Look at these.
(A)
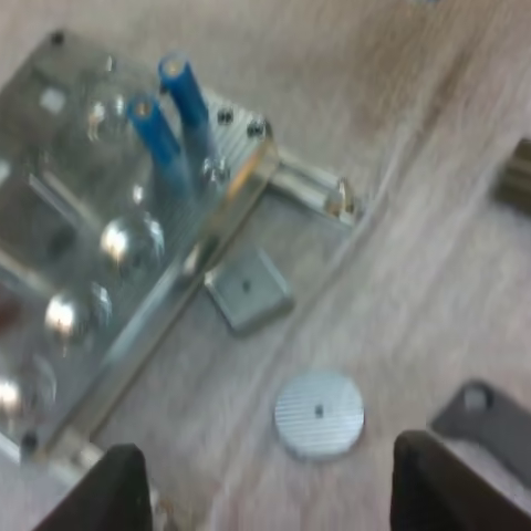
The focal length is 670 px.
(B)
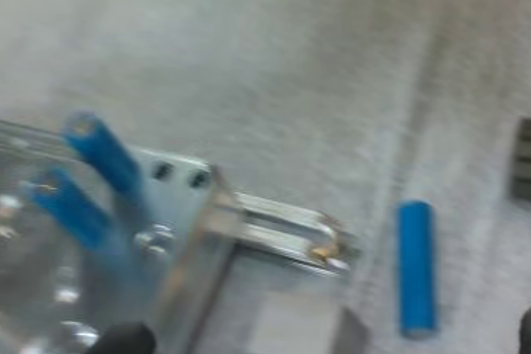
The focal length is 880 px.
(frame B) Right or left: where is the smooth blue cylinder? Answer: Right
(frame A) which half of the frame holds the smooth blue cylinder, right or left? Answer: Left
